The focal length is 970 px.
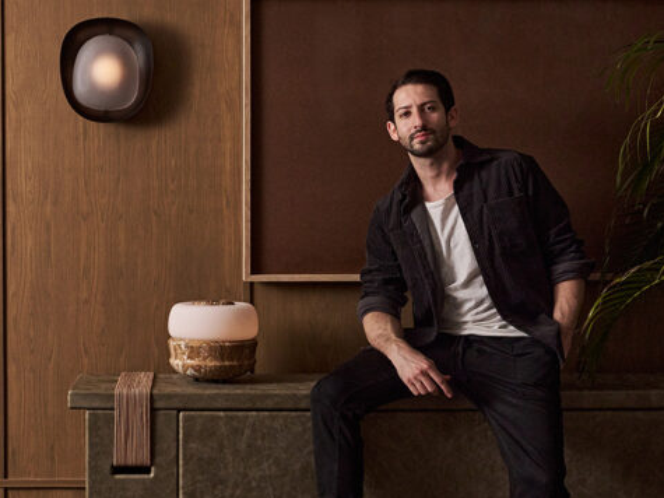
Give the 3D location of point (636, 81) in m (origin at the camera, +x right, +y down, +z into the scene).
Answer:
(0.88, -0.48, 2.89)

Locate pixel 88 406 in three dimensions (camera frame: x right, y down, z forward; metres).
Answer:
(-0.60, 0.39, 2.35)

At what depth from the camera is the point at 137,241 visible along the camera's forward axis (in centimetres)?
280

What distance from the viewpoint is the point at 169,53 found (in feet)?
9.25

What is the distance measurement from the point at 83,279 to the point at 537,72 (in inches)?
57.0

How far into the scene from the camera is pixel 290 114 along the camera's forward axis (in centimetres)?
282

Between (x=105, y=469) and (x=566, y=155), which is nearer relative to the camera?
(x=105, y=469)

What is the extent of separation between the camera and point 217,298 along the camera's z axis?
9.31 feet

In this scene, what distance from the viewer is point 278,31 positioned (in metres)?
2.82

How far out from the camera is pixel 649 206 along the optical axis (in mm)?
2779

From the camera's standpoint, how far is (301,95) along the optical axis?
2822mm

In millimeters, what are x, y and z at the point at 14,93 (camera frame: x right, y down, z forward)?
(-918, -451, 2769)

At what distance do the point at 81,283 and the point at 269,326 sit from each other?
1.84ft

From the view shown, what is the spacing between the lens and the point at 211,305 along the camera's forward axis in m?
2.55

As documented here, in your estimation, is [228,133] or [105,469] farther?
[228,133]

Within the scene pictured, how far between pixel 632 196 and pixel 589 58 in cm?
42

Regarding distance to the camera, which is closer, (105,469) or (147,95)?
(105,469)

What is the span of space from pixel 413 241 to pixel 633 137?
83 cm

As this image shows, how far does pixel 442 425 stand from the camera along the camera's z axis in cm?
243

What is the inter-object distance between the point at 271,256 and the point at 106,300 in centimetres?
50

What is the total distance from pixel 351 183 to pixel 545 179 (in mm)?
587
